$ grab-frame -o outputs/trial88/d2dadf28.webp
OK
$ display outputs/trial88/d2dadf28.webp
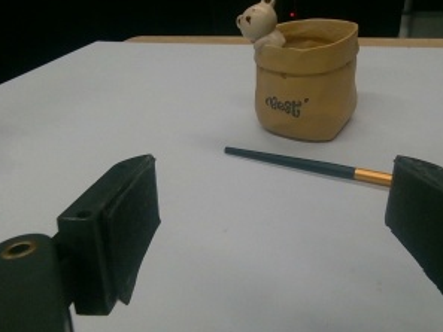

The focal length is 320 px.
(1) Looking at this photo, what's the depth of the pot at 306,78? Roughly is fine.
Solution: 0.22m.
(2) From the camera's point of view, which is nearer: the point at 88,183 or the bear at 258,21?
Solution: The bear at 258,21.
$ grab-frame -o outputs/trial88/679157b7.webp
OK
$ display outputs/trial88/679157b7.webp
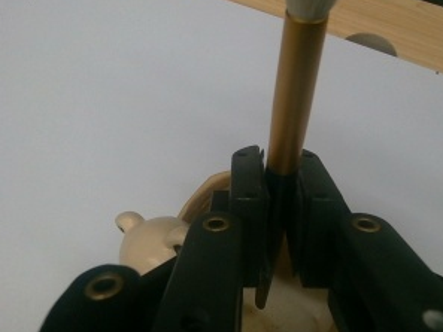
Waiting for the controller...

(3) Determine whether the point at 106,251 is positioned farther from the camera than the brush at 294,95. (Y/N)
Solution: Y.
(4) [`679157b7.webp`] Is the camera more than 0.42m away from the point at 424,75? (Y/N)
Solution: N.
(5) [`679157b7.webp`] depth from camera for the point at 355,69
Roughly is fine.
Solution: 0.23m.
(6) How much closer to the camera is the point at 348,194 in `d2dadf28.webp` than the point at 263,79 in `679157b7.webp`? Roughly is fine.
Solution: 0.04m.
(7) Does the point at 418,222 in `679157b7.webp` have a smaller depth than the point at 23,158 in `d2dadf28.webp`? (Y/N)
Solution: Y.
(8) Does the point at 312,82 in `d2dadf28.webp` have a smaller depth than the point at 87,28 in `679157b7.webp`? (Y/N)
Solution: Y.
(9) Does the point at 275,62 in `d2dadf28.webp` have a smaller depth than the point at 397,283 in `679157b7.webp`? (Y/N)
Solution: N.
